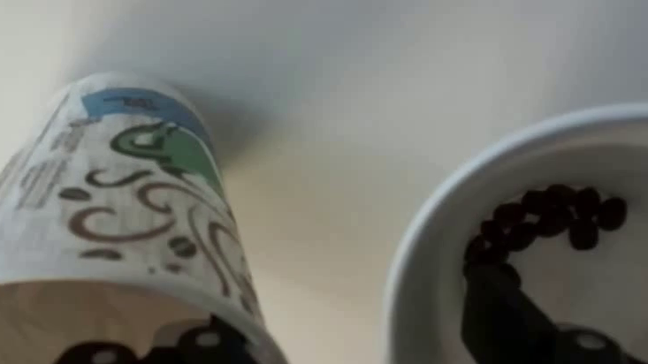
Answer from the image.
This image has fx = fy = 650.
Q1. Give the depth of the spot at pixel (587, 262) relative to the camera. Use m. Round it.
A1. approximately 0.24 m

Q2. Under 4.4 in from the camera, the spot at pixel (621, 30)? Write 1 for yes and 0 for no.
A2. 0

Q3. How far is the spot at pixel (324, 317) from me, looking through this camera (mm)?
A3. approximately 258 mm

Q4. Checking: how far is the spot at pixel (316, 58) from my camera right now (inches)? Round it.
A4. approximately 8 in

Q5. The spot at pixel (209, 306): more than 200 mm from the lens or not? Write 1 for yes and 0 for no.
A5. 0

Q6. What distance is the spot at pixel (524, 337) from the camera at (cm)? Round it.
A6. approximately 14 cm

